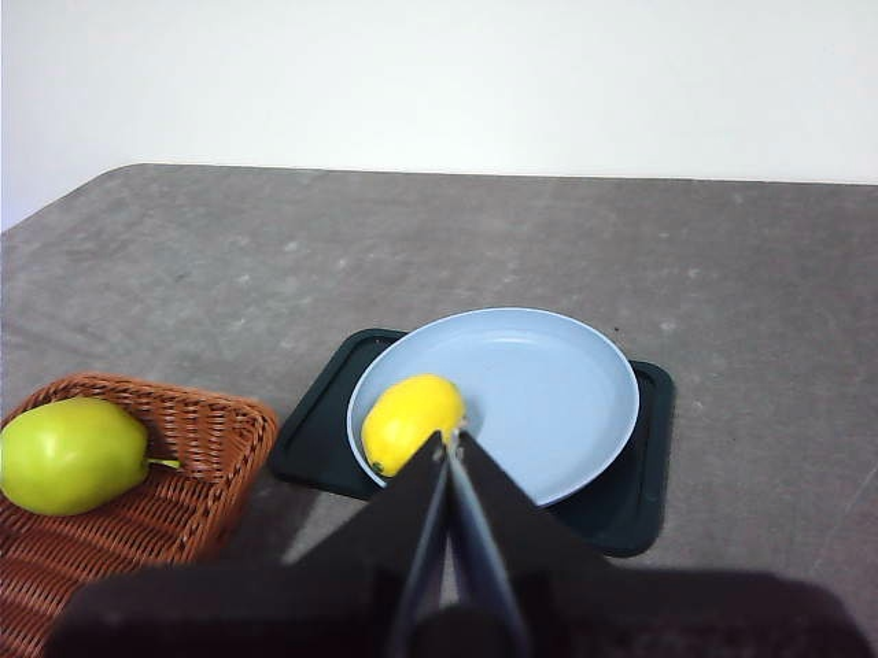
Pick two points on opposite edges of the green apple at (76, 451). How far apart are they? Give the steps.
Real size ≈ 7.2 cm
Opposite edges: (53, 403), (102, 502)
Size in pixels = √((102 - 53)² + (502 - 403)²) = 110 px
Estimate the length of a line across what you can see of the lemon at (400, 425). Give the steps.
Real size ≈ 7.1 cm
Opposite edges: (364, 449), (456, 388)
Size in pixels = √((456 - 364)² + (449 - 388)²) = 110 px
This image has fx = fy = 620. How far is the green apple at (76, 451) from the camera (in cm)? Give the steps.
Distance from the camera = focal length · real size / size in pixels = 620 · 7.2 / 110 = 40.6 cm
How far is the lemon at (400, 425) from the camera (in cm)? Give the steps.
Distance from the camera = focal length · real size / size in pixels = 620 · 7.1 / 110 = 40.0 cm
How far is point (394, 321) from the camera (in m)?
0.563
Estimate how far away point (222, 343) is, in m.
0.570
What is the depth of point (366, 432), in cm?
38.8
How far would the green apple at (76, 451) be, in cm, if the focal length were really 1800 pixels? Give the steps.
Distance from the camera = focal length · real size / size in pixels = 1800 · 7.2 / 110 = 117.8 cm
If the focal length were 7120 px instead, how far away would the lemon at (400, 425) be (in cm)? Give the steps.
Distance from the camera = focal length · real size / size in pixels = 7120 · 7.1 / 110 = 459.6 cm
